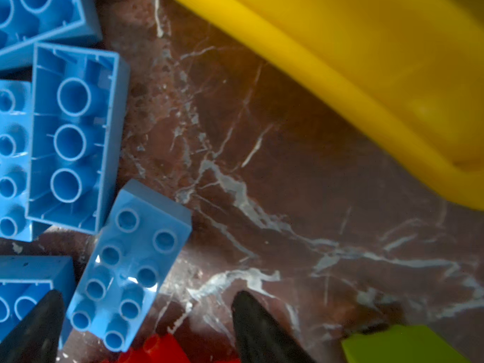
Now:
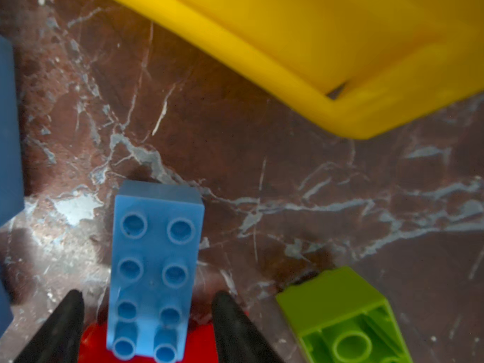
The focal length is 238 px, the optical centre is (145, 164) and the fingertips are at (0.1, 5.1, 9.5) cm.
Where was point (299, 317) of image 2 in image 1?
out of view
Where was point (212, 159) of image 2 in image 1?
[297, 198]
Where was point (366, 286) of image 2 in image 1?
[449, 350]
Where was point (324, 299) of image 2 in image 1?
[400, 354]
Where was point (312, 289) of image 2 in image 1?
[383, 342]
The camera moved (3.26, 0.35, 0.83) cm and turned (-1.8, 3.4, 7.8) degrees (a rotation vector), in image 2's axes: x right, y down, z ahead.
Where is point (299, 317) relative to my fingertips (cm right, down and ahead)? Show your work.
In image 1: out of view, so can't triangulate
Depth by eye ≈ 9.1 cm
Right of the camera ≈ 5.9 cm
Down from the camera ≈ 5.5 cm
Offset = (right, down, depth) - fingertips = (5.9, 5.5, 9.1) - (0.1, 5.1, 9.5) = (5.8, 0.4, -0.4) cm
Would the fingertips close on that exact spot? no
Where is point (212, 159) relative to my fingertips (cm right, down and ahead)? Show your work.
In image 1: (297, 198)
Lens distortion: small
Without the rotation = (297, 198) rotated by (1.8, -3.4, -7.8) degrees = (280, 170)
Disparity in x = 280 - 212 = 68 px
Pixels from centre = 280 - 145 = 135 px
Depth = (focal length × move right - pixels from centre × move ahead) / disparity = (238 × 3.26 - 135 × 0.83) / 68 = (775.88 - 112.05) / 68 = 663.83 / 68 = 9.8 cm
Right of the camera = (x - centre x) × depth / focal length = (212 - 145) × 9.8 / 238 = 2.8 cm
Down from the camera = (y - centre y) × depth / focal length = (159 - 164) × 9.8 / 238 = -0.2 cm
Offset = (right, down, depth) - fingertips = (2.8, -0.2, 9.8) - (0.1, 5.1, 9.5) = (2.7, -5.3, 0.3) cm
Would the fingertips close on that exact spot? no
